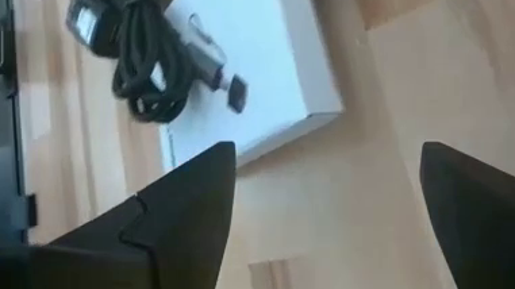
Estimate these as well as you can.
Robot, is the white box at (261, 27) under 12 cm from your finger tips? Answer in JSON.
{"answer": true}
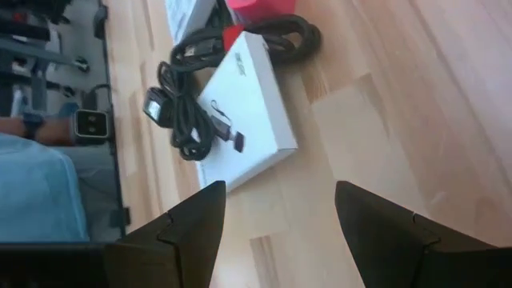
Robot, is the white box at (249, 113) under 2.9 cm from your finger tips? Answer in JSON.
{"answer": false}
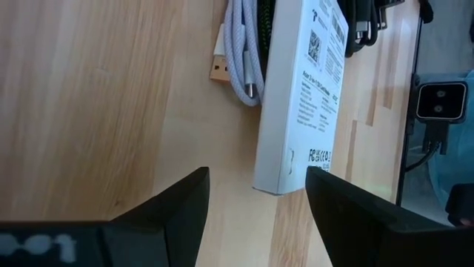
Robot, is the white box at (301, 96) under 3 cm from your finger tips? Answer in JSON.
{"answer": false}
